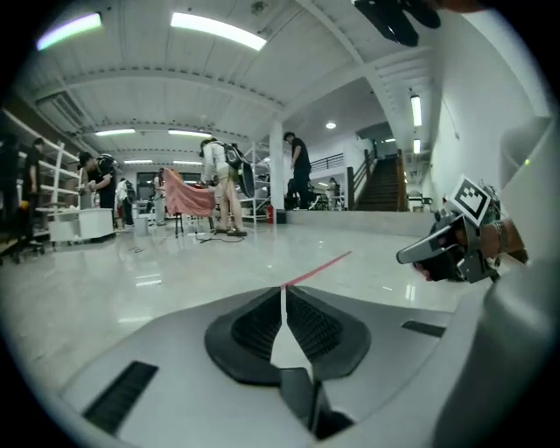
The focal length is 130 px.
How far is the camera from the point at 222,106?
2.468m

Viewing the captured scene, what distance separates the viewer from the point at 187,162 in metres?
4.623

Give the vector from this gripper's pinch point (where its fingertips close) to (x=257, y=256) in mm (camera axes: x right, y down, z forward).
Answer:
(-163, 171, 735)

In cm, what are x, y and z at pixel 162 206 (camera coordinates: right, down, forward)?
(-338.8, -47.5, 300.0)

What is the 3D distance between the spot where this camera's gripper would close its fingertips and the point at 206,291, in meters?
0.480

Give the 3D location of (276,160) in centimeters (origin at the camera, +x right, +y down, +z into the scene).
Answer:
(-13.0, -153.8, 308.0)

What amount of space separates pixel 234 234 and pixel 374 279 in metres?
1.434

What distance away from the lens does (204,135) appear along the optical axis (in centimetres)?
302.8

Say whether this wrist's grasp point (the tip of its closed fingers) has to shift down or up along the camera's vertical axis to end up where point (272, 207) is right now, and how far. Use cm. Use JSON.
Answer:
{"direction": "up", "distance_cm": 41.2}

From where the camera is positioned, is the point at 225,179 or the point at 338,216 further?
the point at 338,216

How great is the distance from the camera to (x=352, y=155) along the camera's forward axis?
3814 mm

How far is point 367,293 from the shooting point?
1.307ft

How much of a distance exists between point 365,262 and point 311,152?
975.9cm

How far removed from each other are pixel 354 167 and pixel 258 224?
3629 millimetres

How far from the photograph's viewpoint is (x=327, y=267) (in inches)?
25.85

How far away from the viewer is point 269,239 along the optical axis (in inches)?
55.06

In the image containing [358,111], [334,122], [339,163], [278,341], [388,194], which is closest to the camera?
[278,341]

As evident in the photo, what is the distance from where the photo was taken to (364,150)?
4.728 m

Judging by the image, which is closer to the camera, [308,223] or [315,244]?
[315,244]

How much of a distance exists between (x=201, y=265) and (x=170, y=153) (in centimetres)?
595.0

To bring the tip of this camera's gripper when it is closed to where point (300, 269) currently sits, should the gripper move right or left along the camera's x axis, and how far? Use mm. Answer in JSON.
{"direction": "right", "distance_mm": 89}

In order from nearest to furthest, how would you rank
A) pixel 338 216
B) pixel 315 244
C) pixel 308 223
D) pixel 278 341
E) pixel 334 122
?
pixel 278 341, pixel 315 244, pixel 338 216, pixel 308 223, pixel 334 122

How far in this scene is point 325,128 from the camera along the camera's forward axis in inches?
245.63

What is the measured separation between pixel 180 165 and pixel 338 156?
8544 millimetres

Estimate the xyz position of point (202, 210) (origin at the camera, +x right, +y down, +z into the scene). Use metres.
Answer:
(-1.035, -0.162, 1.583)

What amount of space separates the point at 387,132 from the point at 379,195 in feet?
17.744

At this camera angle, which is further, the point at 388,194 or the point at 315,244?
the point at 388,194
